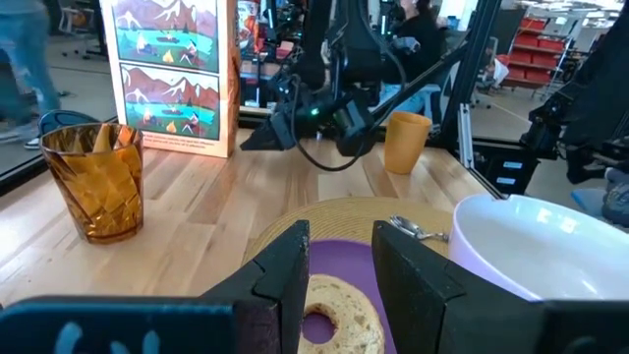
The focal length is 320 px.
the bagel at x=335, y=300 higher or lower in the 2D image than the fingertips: lower
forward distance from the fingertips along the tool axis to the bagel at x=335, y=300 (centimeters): 13
